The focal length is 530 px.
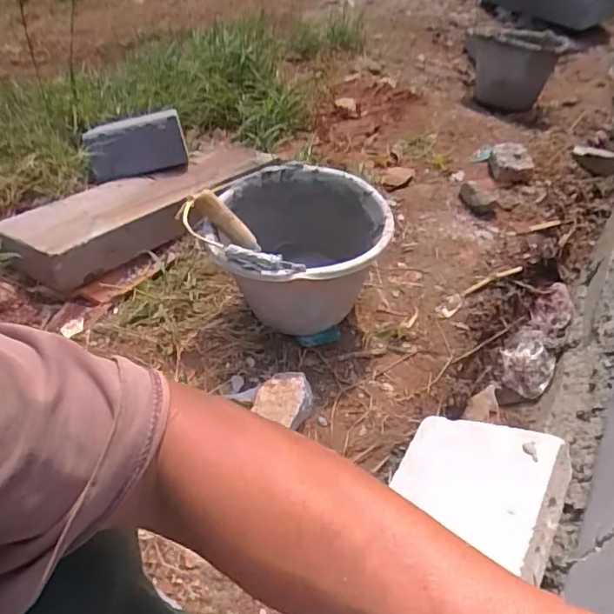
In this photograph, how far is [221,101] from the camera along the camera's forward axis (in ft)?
4.830

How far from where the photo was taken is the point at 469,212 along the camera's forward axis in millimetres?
1163

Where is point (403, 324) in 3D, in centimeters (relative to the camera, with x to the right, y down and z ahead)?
(16.4, 3.0, 90.9)

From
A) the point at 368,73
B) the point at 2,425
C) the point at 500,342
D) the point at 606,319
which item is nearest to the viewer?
the point at 2,425

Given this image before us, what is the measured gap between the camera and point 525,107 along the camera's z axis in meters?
1.740

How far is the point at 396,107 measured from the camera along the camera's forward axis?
5.197 ft

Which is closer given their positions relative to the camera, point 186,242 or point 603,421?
point 603,421

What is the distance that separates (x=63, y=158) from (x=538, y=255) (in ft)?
3.390

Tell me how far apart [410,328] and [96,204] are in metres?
0.648

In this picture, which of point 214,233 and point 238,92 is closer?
point 214,233

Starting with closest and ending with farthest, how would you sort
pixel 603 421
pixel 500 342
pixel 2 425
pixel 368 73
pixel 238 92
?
pixel 2 425 → pixel 603 421 → pixel 500 342 → pixel 238 92 → pixel 368 73

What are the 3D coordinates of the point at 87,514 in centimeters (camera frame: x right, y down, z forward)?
(-9.2, 8.7, 22.3)

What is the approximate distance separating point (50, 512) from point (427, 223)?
101.6 centimetres

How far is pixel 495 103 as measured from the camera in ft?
5.669

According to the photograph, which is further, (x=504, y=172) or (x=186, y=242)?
(x=504, y=172)

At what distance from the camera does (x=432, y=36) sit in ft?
7.566

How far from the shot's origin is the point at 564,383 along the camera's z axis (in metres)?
0.844

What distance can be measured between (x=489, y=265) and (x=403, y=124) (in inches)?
27.32

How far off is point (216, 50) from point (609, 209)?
1.161m

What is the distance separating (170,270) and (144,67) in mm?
986

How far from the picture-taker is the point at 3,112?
4.270ft

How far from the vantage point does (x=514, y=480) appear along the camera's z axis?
683 millimetres

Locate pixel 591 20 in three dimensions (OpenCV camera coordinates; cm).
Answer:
(113.6, -114.3, 212.0)
